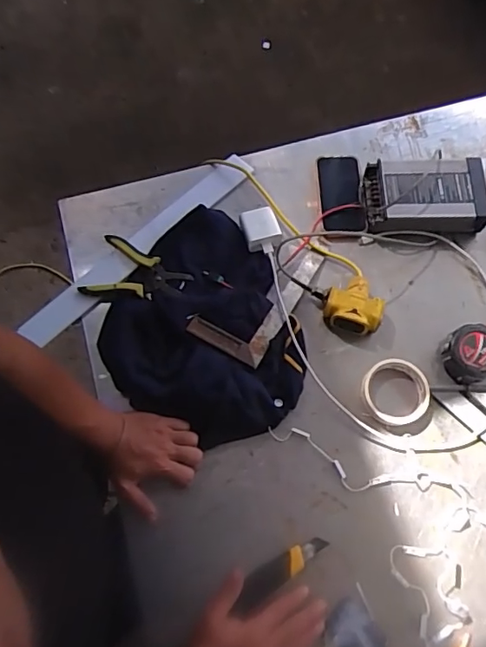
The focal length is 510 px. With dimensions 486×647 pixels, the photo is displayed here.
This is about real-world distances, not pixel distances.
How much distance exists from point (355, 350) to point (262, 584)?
34.2cm

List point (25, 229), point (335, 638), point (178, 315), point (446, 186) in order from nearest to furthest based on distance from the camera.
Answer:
point (335, 638) → point (178, 315) → point (446, 186) → point (25, 229)

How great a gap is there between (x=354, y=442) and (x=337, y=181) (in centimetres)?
42.9

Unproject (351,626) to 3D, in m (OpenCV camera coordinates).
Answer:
(0.134, 0.376, 0.627)

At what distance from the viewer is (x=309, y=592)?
0.635 m

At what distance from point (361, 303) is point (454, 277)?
181 mm

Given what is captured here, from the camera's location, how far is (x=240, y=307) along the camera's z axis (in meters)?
0.749

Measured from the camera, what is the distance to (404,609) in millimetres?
637

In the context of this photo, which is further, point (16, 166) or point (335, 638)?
point (16, 166)

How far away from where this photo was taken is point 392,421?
710 millimetres

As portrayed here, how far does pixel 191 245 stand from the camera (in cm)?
79.4

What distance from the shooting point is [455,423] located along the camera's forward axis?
2.352ft

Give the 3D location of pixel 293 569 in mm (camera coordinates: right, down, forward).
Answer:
(65, 313, 644)

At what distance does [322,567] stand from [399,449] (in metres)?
0.189

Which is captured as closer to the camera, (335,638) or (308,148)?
(335,638)

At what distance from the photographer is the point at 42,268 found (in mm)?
1736

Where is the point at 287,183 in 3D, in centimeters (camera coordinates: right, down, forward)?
(7.6, -23.8, 85.9)

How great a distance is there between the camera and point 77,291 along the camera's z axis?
2.586 ft

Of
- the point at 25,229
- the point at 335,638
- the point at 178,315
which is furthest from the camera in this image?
the point at 25,229

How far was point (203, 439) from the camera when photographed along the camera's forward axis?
0.692 metres

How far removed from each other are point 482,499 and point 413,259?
0.368 m

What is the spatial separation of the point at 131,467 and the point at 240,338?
0.745 ft

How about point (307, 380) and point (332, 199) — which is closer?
point (307, 380)
